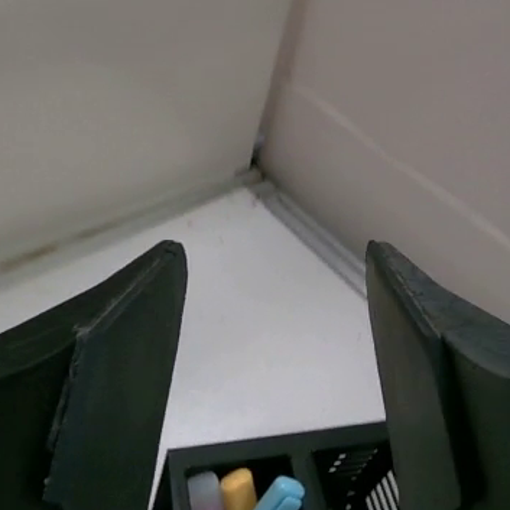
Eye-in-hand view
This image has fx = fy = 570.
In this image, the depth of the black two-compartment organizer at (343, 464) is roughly 18 inches.
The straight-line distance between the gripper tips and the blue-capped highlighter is 11 inches.
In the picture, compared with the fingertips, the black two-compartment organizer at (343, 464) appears lower.
